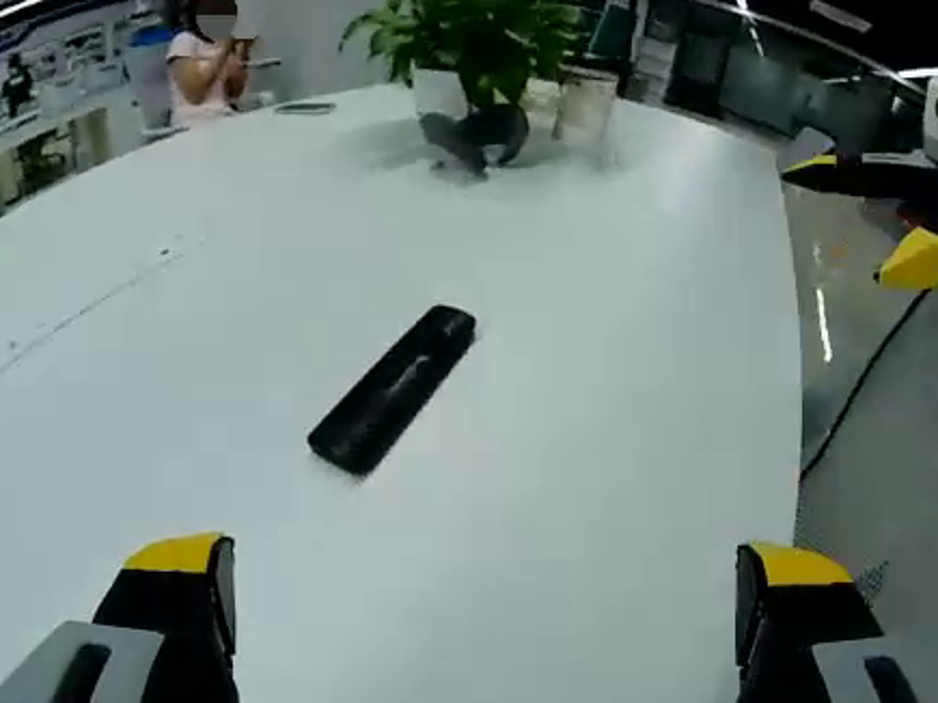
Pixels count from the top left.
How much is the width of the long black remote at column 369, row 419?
4.1 centimeters, roughly.
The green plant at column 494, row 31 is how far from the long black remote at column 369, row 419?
Close to 57.4 centimeters.
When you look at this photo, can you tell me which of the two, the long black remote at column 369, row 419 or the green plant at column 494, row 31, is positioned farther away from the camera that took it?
The green plant.
